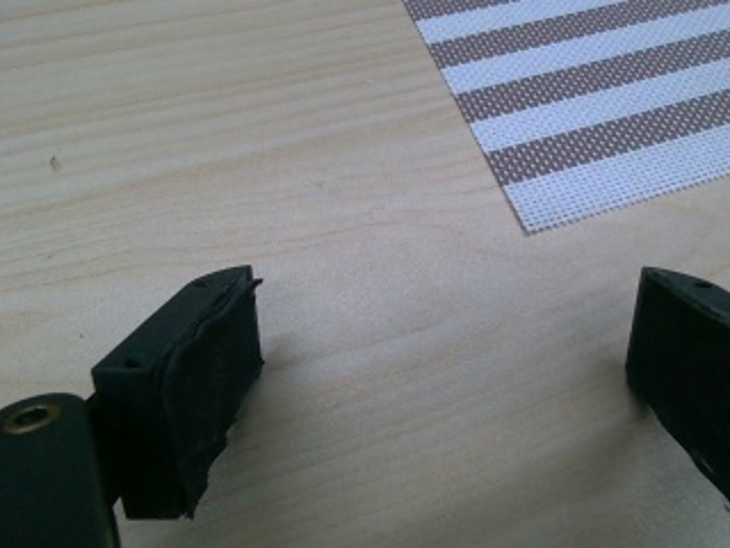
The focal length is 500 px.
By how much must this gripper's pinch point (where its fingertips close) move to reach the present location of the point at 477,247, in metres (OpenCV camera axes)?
(0.008, -0.014, 0.002)

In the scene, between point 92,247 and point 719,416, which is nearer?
point 719,416

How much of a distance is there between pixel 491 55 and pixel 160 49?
10.1 centimetres

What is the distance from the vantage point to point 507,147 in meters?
0.128

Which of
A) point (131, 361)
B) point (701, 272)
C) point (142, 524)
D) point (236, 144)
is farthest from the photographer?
point (236, 144)

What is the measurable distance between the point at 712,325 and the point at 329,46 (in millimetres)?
129

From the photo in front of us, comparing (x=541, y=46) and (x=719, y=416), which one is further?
(x=541, y=46)

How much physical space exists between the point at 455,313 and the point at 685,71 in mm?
105

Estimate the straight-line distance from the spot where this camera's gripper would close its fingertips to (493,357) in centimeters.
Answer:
1.7

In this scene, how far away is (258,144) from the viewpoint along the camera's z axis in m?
0.134

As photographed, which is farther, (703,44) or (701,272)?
(703,44)

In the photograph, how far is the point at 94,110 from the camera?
0.145 meters

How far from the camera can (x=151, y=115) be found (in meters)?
0.142

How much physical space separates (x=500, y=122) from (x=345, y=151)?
43mm

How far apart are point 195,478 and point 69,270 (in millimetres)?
73

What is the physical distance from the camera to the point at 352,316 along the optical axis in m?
0.108

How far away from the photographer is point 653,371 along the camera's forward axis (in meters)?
0.079

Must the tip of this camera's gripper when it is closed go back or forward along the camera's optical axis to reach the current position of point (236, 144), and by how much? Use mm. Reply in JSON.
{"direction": "forward", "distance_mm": 22}

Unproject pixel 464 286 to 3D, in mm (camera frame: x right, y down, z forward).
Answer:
(22, 3, 110)

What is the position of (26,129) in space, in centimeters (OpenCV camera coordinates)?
(-9.2, -4.0, 14.2)

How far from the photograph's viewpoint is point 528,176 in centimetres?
12.3

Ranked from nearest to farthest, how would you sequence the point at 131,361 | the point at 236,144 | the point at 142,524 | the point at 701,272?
the point at 131,361 → the point at 142,524 → the point at 701,272 → the point at 236,144

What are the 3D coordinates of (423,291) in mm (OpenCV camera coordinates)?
(13, 4, 110)

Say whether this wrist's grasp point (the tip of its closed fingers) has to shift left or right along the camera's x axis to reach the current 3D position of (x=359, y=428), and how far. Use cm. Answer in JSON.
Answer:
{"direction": "left", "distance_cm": 2.0}

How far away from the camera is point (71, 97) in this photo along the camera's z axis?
0.148 meters

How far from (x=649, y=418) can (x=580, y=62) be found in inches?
4.07

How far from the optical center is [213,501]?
9.2 cm
